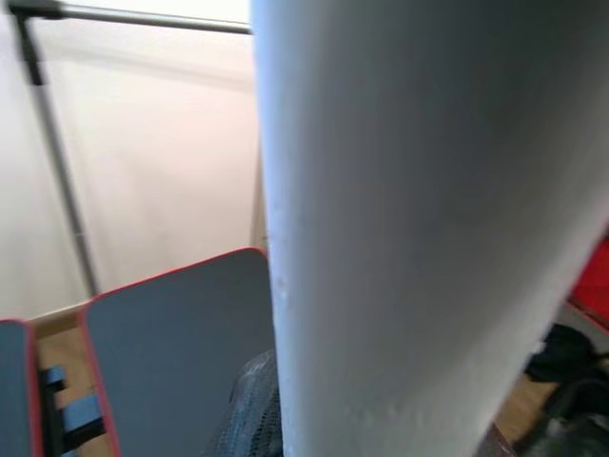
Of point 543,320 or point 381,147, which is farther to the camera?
point 543,320

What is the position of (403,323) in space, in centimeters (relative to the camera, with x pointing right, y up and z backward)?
(1.4, -1.4, -5.4)

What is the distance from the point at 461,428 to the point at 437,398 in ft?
0.048

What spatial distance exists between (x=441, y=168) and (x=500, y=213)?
1.0 centimetres

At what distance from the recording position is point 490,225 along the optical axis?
4.9 cm

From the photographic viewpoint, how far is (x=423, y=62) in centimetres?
4.5

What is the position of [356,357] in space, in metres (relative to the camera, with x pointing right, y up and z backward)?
(0.008, -0.020, -0.057)

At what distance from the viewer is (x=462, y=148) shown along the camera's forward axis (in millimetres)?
47

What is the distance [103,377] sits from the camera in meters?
0.419

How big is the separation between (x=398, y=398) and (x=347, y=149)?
0.040m

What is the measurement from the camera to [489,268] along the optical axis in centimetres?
5.2

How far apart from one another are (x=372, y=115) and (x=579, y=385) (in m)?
1.082

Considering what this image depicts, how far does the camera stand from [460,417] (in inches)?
2.72

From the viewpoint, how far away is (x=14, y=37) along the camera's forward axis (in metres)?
0.630

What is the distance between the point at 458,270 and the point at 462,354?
1.6cm

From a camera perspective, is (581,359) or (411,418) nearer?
(411,418)

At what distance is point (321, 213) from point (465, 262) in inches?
0.80

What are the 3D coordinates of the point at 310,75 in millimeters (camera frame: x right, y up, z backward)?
(1, 19, -48)

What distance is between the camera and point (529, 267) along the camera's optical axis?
56 mm

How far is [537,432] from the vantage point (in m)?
0.820

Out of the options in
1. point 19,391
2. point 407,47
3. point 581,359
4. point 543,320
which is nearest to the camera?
point 407,47

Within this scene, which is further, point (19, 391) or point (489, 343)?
point (19, 391)

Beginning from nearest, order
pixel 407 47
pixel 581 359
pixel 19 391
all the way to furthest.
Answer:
pixel 407 47, pixel 19 391, pixel 581 359
